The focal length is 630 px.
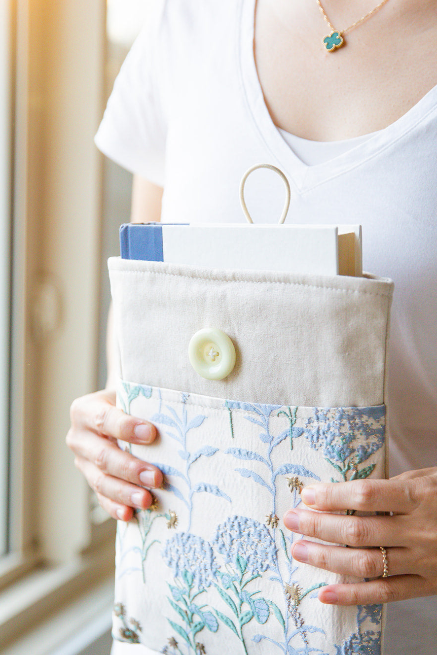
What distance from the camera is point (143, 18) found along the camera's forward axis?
1.33m

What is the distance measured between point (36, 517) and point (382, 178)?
94 centimetres

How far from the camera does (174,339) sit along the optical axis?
1.71 ft

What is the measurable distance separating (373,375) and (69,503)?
33.8 inches

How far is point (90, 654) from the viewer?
1064 mm

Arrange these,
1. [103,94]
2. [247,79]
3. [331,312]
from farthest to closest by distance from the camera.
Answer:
1. [103,94]
2. [247,79]
3. [331,312]

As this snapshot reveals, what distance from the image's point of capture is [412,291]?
55cm

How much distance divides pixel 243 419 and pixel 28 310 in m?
0.72

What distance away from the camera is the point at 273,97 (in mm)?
638

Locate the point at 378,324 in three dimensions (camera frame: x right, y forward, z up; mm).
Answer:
(116, 454, 2)

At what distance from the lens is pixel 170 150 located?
0.70m

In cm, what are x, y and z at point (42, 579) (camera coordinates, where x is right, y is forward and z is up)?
(-32, 114, -46)

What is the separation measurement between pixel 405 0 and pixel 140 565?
0.60m

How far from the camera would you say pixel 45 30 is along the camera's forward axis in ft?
3.57

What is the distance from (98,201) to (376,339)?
76cm

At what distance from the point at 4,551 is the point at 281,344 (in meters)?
0.88

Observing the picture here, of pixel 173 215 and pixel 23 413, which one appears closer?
pixel 173 215

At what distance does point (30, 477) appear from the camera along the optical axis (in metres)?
1.17

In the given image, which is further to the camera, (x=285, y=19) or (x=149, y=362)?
(x=285, y=19)

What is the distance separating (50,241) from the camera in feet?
3.71

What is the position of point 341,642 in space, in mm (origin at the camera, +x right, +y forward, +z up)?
(97, 485, -250)

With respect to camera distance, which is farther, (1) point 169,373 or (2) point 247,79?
(2) point 247,79

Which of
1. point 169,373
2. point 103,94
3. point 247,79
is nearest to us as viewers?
point 169,373
